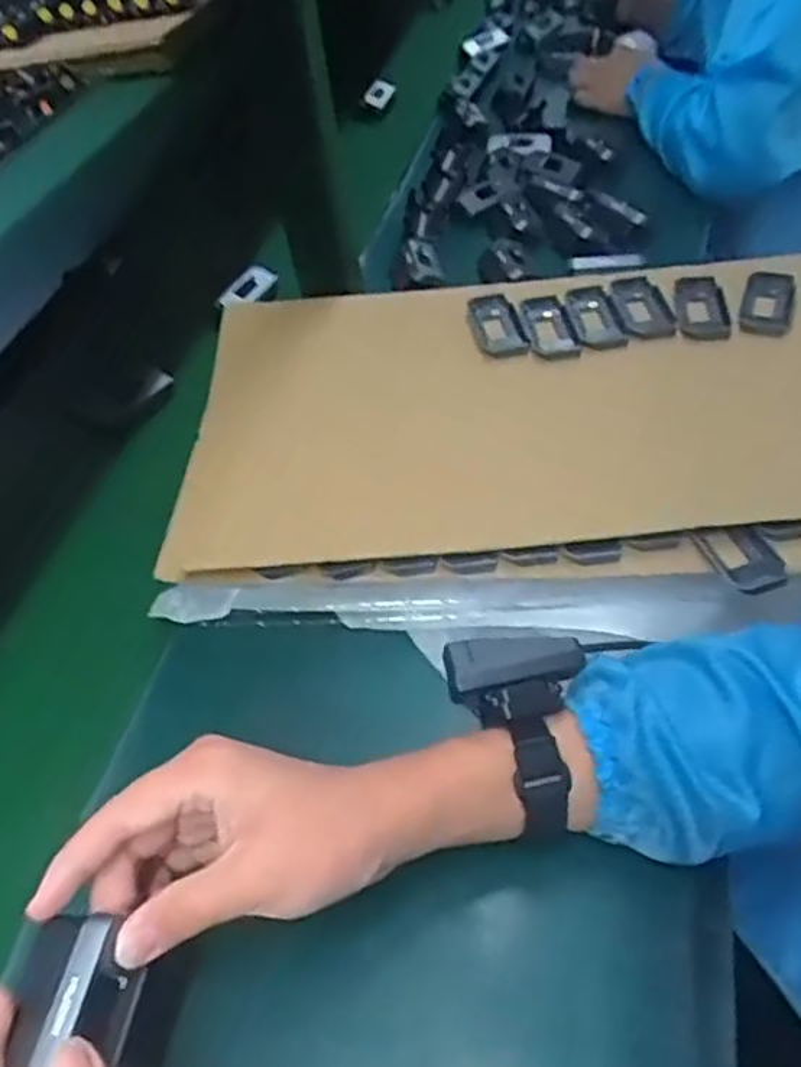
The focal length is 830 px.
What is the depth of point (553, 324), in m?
0.646
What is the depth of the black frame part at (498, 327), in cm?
65.8
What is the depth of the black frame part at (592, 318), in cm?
65.7
